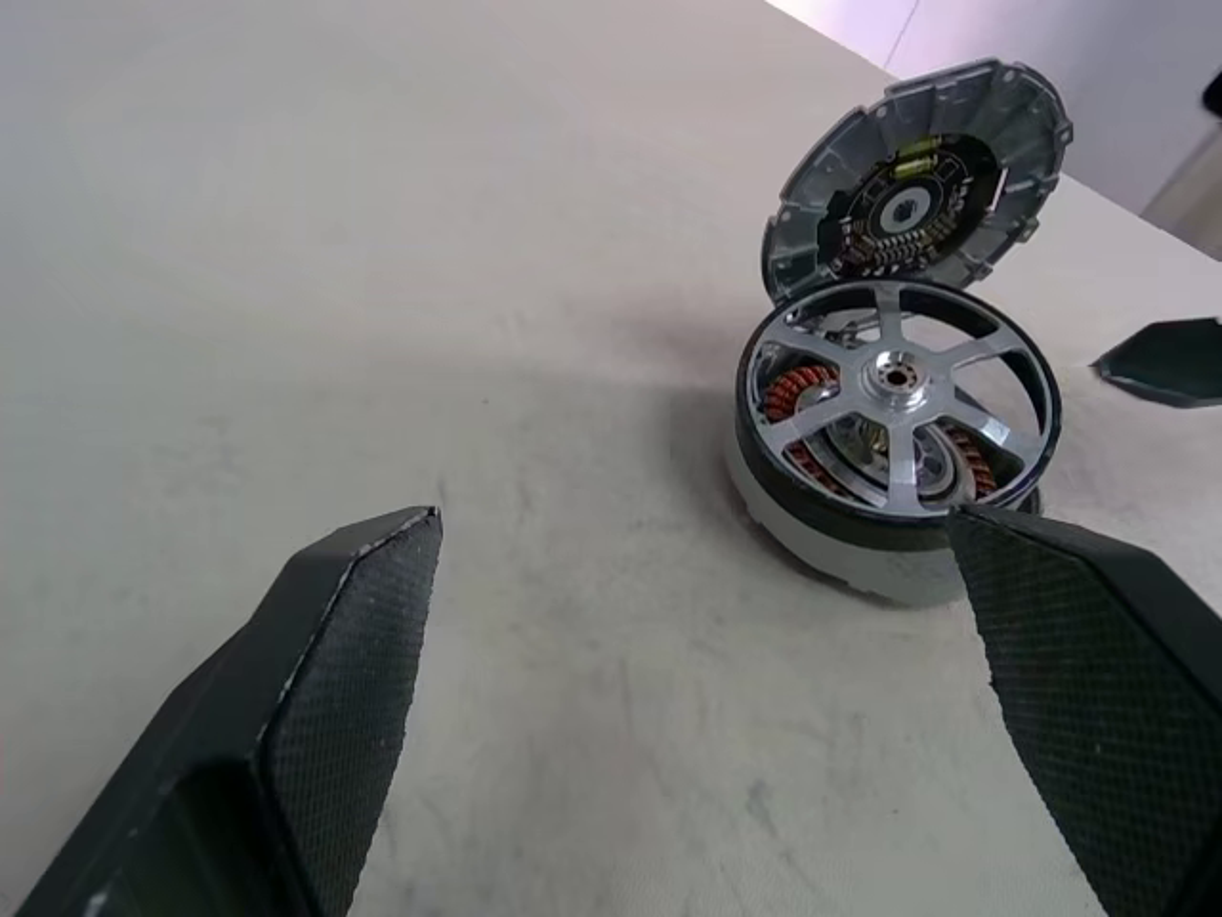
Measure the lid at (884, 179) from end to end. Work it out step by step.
Real span: about 6.9 cm
Opposite edges: (783, 187), (1059, 167)
Span in the image = sqrt((1059 - 783)^2 + (187 - 167)^2) = 277 px
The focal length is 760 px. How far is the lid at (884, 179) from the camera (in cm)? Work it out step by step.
Depth = focal length * real span / span in the image = 760 * 6.9 / 277 = 18.9 cm
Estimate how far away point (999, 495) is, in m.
0.191
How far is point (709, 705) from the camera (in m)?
0.190
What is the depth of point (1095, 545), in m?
0.080
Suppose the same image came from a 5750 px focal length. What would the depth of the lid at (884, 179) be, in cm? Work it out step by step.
Depth = focal length * real span / span in the image = 5750 * 6.9 / 277 = 143.2 cm
